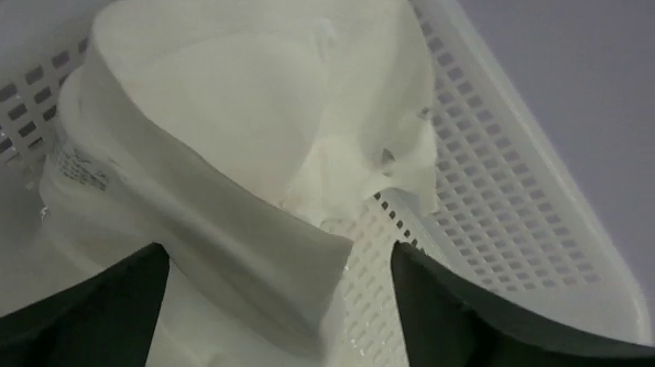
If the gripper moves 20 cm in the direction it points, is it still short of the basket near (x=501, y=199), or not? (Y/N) N
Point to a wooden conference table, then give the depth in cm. I can't tell, because I don't see any wooden conference table.
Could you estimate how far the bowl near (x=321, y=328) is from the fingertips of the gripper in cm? There isn't a bowl in this view.
